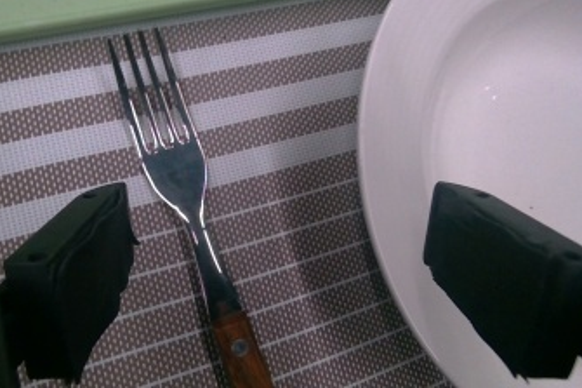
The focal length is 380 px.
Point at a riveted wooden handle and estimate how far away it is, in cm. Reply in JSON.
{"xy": [244, 361], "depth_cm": 12.9}
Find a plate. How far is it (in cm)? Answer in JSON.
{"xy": [487, 117], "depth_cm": 16.9}
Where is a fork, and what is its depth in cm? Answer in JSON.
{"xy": [164, 131], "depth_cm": 14.5}
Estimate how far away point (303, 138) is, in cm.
15.7
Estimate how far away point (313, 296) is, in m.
0.147
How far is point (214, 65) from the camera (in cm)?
15.5
